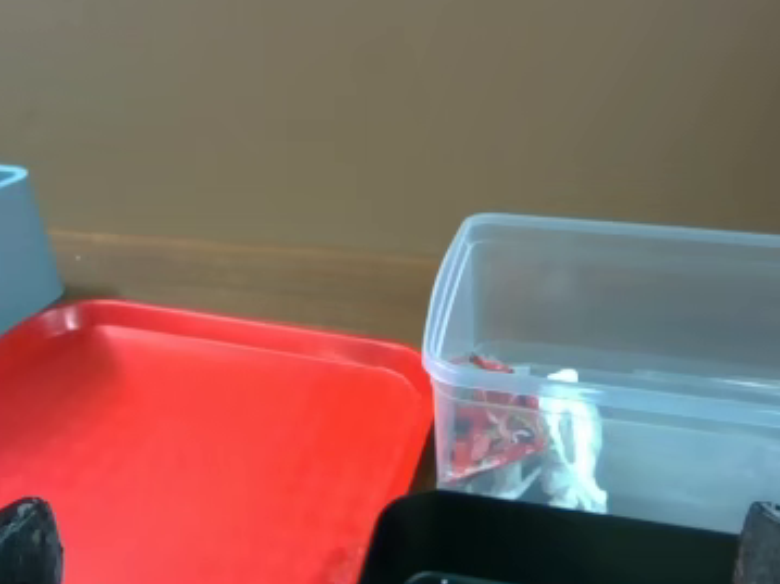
Relative to where the hand is now, is the black tray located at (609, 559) left or right?
Answer:
Right
How far vertically does the black tray sit from the gripper's forward line, in the gripper's own frame in cm? A rough figure will do.
Answer:
Down: 16 centimetres
How far does the hand have to reach forward to get level with the black tray in cm? A rough figure will do.
Answer:
15 centimetres
